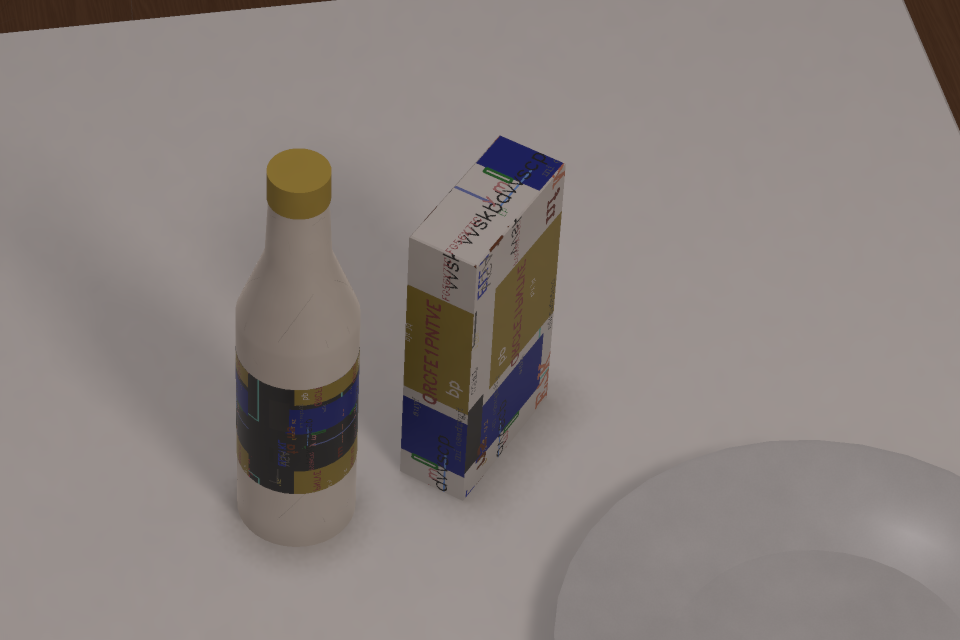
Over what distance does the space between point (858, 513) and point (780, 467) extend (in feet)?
0.150

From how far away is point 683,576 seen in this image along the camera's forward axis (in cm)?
177.0

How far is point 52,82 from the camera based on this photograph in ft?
6.610

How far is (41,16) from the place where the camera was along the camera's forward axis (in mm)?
3479

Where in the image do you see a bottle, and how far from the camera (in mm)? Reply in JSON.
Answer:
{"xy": [297, 366], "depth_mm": 1688}

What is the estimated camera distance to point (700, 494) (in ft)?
5.887

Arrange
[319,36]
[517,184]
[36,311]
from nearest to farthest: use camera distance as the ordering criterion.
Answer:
[517,184] < [36,311] < [319,36]

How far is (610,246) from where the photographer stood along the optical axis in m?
1.941

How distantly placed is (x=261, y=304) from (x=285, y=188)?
2.91 inches

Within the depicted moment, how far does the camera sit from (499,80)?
203.2cm

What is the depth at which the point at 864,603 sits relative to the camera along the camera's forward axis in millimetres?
1767

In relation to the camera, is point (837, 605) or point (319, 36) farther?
point (319, 36)

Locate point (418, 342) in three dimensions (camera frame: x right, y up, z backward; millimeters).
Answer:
(-30, -11, -1746)

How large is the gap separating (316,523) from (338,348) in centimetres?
12.1

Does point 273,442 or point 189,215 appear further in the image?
point 189,215

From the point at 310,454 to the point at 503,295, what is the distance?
122 mm

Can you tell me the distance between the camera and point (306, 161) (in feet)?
5.387

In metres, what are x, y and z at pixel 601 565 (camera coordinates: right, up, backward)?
(0.060, -0.121, -1.756)
